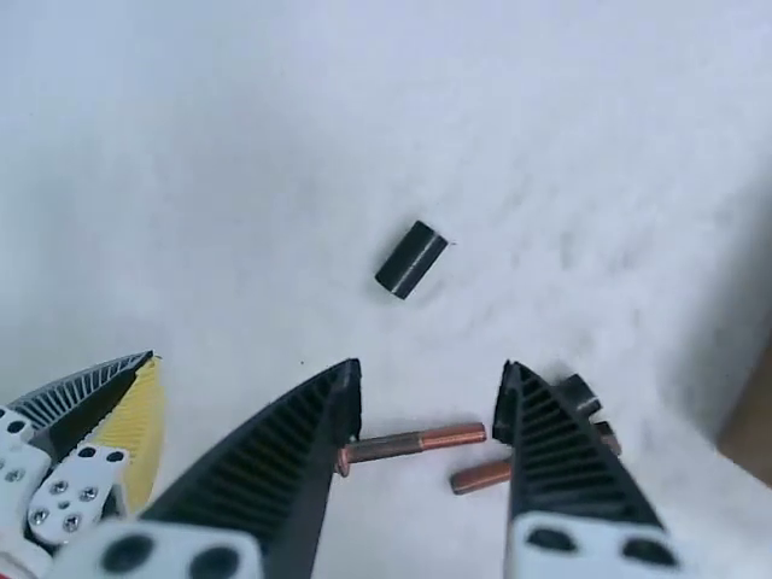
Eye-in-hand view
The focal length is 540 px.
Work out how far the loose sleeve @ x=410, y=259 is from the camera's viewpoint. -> Roughly 24.5cm from the viewpoint.
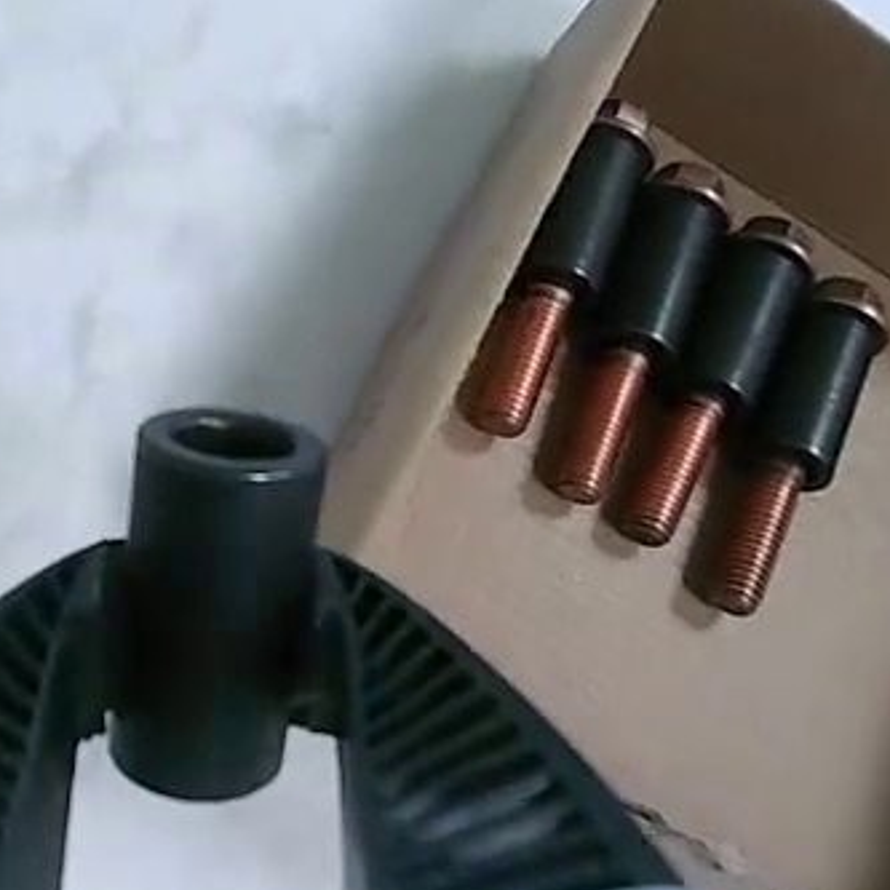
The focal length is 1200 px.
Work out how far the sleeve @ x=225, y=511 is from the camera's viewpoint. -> Roughly 11.9cm from the viewpoint.
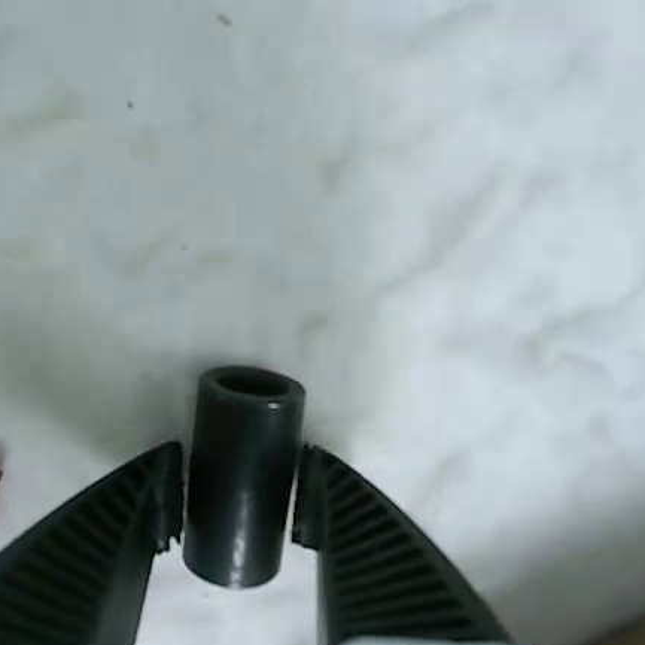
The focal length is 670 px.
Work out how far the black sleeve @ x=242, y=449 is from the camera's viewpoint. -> Roughly 10.7cm from the viewpoint.
